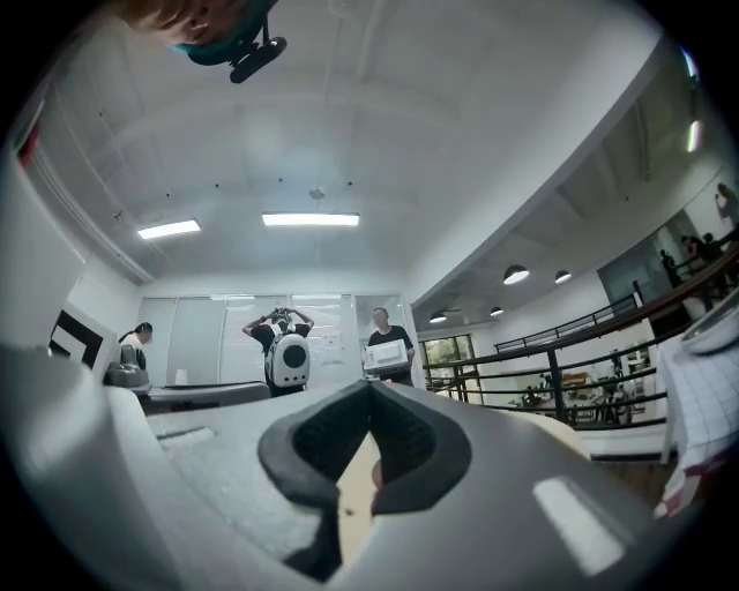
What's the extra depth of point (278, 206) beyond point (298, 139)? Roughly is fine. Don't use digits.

Three feet.

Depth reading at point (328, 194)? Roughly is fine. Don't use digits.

Nine feet.

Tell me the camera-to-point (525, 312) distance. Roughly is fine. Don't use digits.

Eighteen feet.

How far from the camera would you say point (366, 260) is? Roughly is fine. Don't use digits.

Twelve feet.

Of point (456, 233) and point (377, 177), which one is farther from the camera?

Point (377, 177).

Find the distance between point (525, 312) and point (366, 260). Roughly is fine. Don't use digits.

Twenty-one feet.

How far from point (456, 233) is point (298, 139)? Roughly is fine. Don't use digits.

Eight feet.

